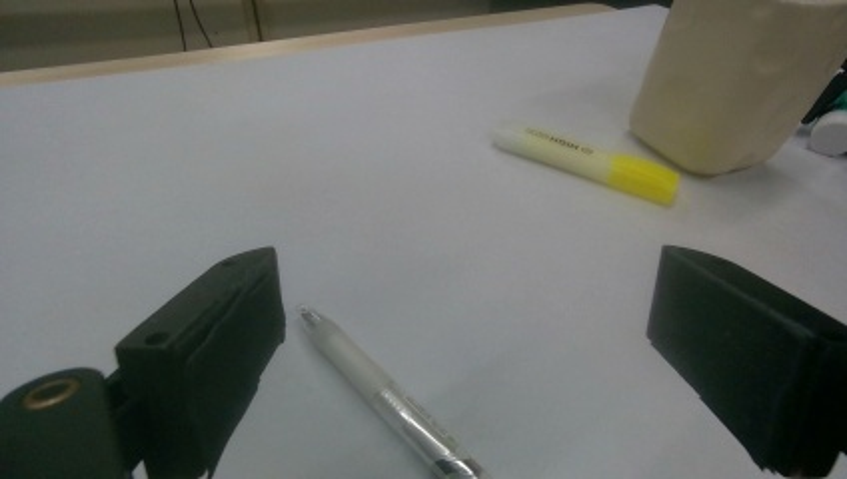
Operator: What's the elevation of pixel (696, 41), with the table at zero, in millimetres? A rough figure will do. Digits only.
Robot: 79
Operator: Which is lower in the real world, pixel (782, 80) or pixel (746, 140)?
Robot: pixel (746, 140)
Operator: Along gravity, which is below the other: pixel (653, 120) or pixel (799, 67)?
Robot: pixel (653, 120)
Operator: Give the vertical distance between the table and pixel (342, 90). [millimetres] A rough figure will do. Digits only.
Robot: 0
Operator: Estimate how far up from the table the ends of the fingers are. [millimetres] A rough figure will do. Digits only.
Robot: 75
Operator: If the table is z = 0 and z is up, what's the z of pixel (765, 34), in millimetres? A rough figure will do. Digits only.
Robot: 92
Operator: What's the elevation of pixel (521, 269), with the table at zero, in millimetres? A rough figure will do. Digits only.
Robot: 0
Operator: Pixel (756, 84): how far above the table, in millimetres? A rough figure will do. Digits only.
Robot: 68
